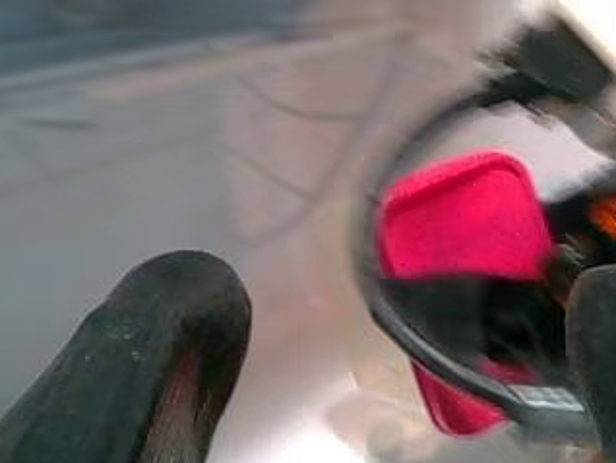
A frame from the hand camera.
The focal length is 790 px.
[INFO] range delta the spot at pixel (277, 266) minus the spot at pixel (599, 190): 29.6 centimetres.
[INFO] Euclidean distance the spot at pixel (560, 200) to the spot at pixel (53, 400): 17.9 centimetres.
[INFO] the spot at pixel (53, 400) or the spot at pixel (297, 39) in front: The spot at pixel (53, 400).
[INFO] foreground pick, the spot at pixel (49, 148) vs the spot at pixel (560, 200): The spot at pixel (560, 200).
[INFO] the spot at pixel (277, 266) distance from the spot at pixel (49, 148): 17.2 centimetres.
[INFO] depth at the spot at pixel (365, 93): 44.8 centimetres.
